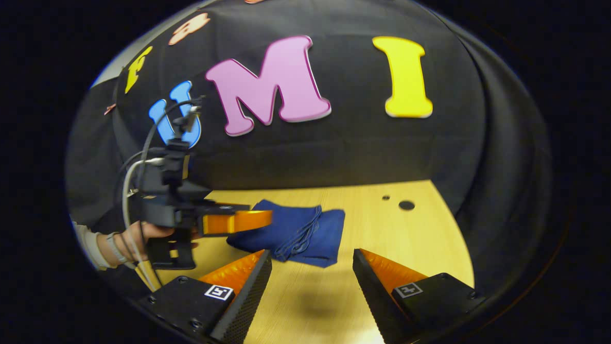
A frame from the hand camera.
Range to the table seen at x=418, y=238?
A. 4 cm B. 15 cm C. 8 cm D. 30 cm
D

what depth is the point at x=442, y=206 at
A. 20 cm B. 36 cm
B

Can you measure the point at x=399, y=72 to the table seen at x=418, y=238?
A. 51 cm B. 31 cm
A

